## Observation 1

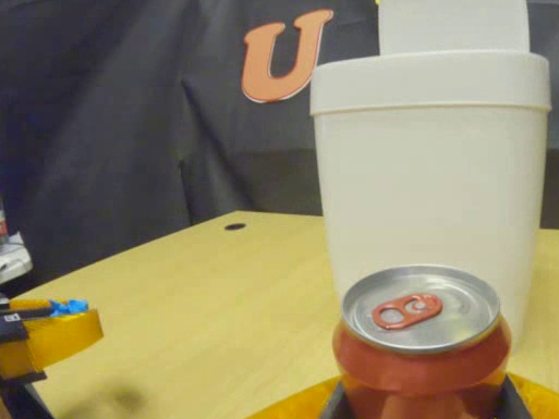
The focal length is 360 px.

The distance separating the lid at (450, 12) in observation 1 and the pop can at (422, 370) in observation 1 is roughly 18.0in.
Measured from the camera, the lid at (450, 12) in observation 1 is 13.5in away.
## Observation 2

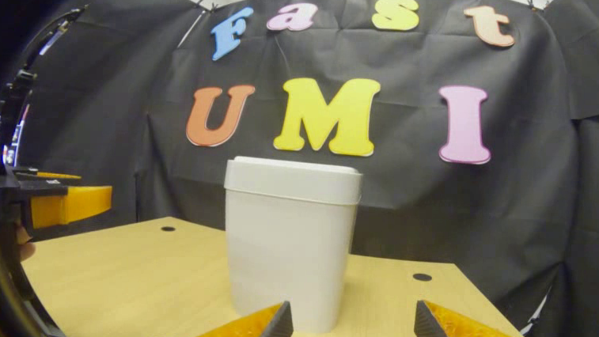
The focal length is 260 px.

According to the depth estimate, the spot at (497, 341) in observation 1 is 3.4in from the camera.
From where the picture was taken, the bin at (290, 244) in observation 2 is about 13.3in away.
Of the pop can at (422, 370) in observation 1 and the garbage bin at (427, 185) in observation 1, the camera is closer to the pop can.
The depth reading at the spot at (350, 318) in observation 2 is 15.1in.
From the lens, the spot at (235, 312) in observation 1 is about 17.3in away.
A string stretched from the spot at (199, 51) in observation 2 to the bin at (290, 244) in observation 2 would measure 47.9in.
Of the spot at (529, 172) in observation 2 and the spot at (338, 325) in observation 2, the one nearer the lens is the spot at (338, 325) in observation 2.
